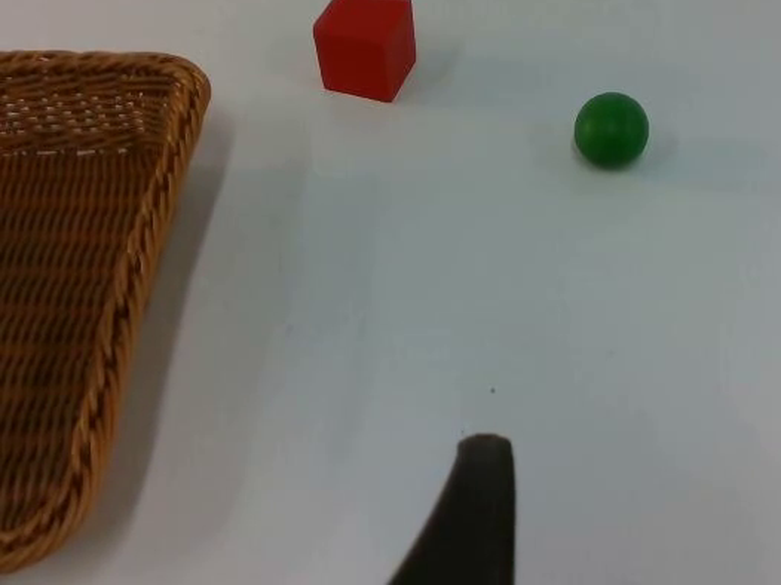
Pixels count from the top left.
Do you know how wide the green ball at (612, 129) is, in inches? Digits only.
1.7
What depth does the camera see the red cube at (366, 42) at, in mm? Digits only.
548
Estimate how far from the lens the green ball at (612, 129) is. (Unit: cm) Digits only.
51.3
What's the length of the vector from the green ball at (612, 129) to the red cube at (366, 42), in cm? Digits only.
15.9
